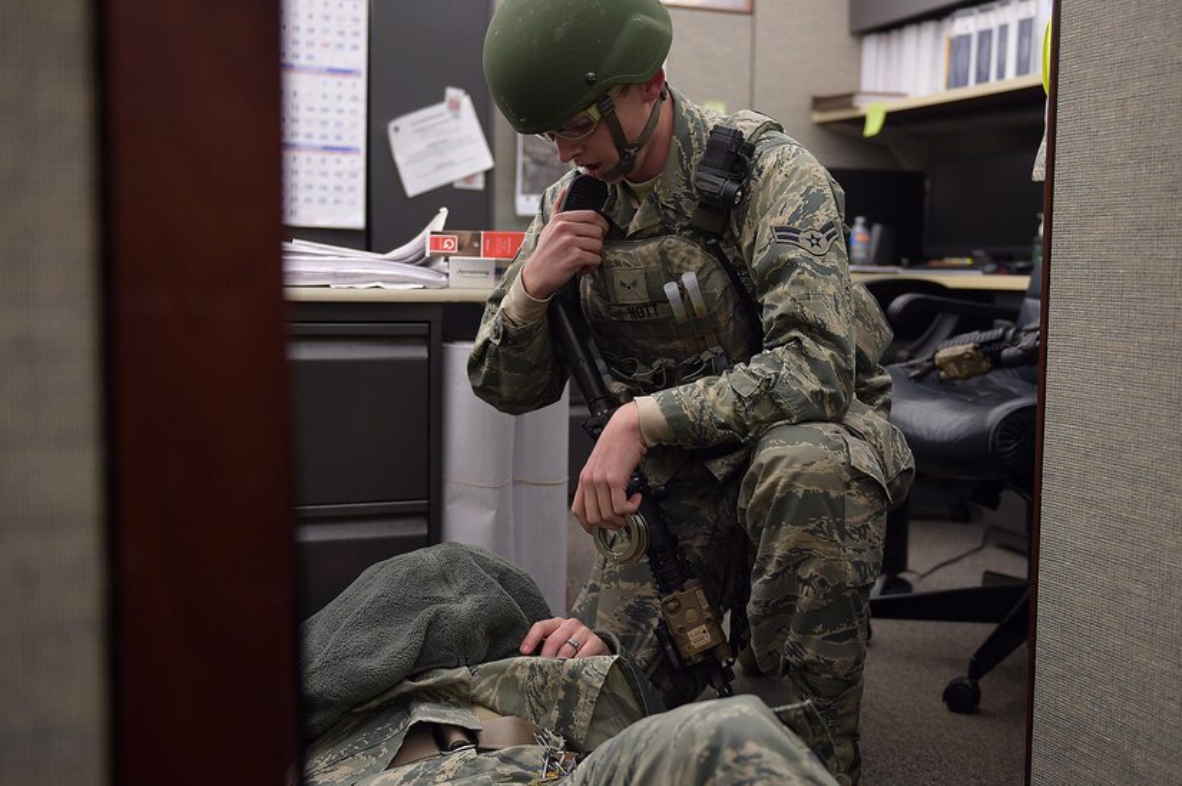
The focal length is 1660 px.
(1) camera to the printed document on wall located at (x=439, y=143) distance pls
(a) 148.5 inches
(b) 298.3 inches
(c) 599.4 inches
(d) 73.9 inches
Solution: a
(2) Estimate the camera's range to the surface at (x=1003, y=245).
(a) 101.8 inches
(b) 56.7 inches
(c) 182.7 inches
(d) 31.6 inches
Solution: c
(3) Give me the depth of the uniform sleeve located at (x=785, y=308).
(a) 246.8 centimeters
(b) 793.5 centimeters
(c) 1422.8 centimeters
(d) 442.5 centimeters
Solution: a
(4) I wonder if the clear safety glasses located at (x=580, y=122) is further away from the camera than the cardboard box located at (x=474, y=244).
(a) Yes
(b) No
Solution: b
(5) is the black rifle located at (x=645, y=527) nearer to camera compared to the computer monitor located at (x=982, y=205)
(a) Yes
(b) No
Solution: a
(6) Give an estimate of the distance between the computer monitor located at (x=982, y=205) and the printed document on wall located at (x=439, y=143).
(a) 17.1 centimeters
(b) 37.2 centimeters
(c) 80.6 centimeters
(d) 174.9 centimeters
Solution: d
